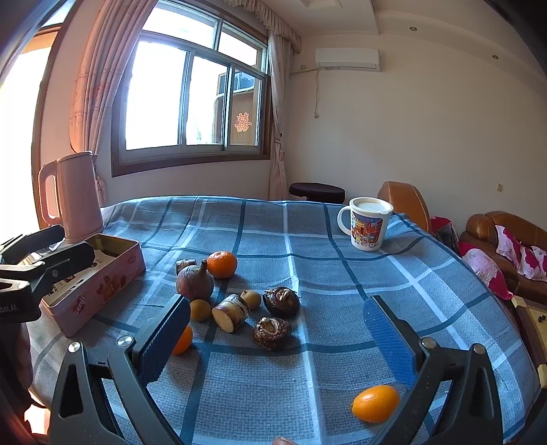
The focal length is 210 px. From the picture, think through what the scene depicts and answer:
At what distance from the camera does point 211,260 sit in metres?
0.304

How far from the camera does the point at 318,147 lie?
2.405m

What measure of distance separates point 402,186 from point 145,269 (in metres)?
1.553

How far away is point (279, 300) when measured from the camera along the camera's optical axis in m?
0.241

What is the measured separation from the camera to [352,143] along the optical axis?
7.188 ft

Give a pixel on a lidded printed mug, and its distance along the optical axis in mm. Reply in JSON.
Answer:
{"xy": [368, 224], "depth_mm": 399}

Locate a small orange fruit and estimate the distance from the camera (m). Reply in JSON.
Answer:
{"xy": [375, 403], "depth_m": 0.111}

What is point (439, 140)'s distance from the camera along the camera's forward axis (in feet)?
5.381

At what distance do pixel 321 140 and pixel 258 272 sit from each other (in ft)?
7.991

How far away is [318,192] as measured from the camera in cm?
204.1

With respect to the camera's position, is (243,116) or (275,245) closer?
(275,245)

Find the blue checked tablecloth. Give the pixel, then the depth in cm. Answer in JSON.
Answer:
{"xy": [308, 240], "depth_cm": 46.6}

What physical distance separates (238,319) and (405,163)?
8.140 feet

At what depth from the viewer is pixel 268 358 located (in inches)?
7.31

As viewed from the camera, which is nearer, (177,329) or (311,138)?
(177,329)

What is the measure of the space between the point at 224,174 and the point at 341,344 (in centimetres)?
188.3

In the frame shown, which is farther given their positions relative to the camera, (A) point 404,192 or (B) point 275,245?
(A) point 404,192

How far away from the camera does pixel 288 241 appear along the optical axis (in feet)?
1.473

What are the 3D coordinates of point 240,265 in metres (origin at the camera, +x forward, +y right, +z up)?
(0.354, -0.060, -0.051)

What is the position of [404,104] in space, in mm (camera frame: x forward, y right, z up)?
(1707, 1466, 1491)
